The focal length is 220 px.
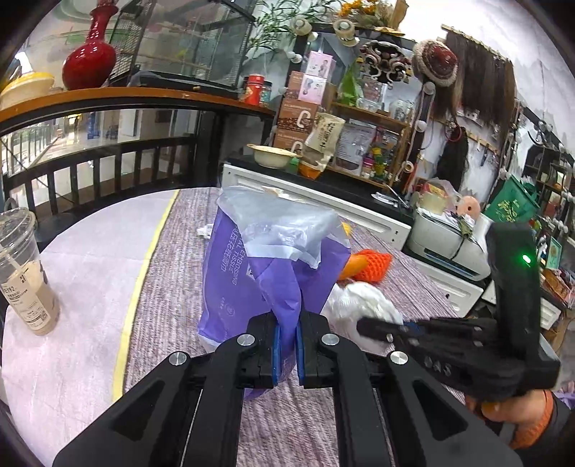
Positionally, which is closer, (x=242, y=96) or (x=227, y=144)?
(x=242, y=96)

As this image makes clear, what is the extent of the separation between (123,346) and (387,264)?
15.55 inches

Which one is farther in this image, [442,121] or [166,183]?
[166,183]

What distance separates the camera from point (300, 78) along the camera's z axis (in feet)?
2.798

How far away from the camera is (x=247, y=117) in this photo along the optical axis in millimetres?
1202

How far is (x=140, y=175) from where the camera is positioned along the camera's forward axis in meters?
1.099

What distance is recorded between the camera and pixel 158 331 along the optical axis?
0.192 metres

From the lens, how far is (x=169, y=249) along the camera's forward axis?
317mm

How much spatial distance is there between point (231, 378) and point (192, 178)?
158.2 cm

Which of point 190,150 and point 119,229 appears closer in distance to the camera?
point 119,229

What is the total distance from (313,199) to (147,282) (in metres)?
0.643

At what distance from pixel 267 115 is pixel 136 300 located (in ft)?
3.691

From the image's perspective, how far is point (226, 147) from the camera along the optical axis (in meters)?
1.318

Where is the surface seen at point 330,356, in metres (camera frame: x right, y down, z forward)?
(0.016, 0.042, 0.072)

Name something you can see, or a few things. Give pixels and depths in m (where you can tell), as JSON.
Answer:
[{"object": "table", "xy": [90, 280]}, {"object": "purple tissue bag", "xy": [259, 272], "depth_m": 0.096}]

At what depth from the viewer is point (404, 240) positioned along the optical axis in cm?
71.1

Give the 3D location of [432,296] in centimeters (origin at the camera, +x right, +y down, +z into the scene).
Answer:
(28.4, 10.9, 35.9)

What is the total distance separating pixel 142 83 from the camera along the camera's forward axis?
41.2 centimetres
